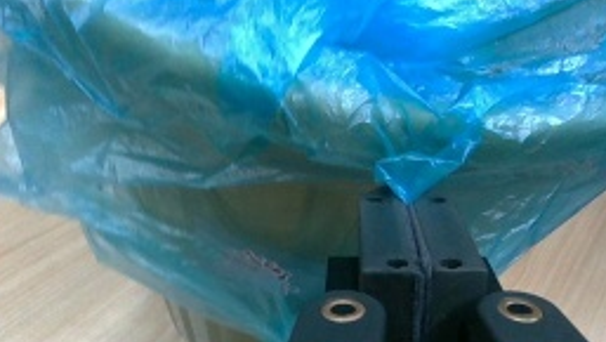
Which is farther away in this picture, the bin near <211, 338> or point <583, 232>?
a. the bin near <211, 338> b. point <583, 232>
b. point <583, 232>

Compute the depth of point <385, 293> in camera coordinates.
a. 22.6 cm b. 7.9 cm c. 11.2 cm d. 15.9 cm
b. 7.9 cm

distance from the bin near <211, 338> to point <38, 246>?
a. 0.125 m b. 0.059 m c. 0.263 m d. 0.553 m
a. 0.125 m

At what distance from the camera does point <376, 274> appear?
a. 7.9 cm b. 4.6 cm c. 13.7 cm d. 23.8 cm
a. 7.9 cm

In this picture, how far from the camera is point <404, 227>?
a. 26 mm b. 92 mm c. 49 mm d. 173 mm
b. 92 mm

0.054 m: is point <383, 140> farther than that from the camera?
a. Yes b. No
a. Yes

